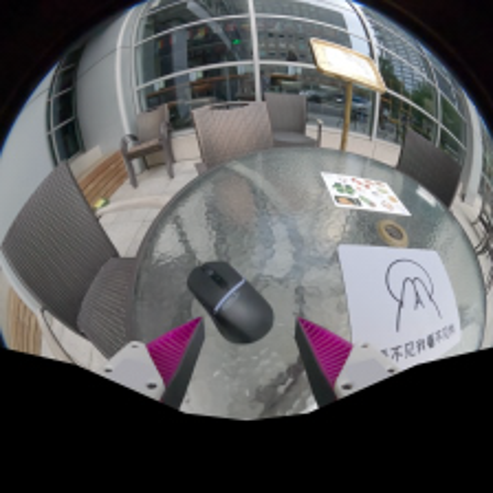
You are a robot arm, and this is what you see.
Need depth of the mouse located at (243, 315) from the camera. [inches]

7.3 in or so.

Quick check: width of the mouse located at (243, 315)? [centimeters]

I'd estimate 5.4 cm.

